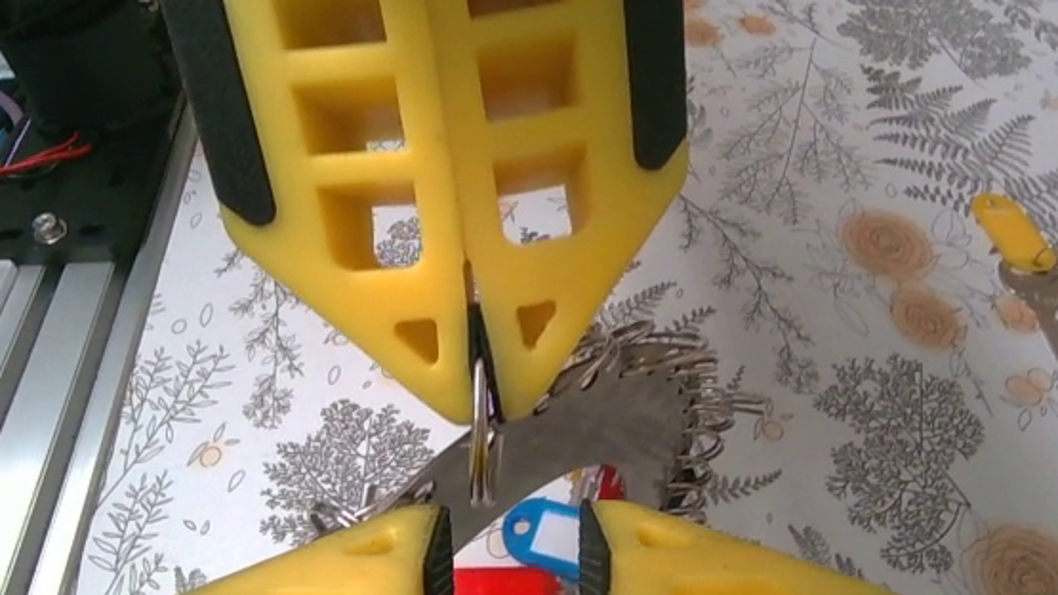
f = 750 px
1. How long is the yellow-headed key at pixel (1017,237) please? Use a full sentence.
Taking its longest dimension, the yellow-headed key at pixel (1017,237) measures about 4.8 centimetres.
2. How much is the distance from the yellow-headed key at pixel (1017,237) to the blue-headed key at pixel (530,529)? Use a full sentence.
The segment joining the yellow-headed key at pixel (1017,237) and the blue-headed key at pixel (530,529) has a length of 25.4 centimetres.
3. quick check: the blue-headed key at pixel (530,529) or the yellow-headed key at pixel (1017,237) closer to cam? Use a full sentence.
Between the blue-headed key at pixel (530,529) and the yellow-headed key at pixel (1017,237), the lens is nearest to the blue-headed key.
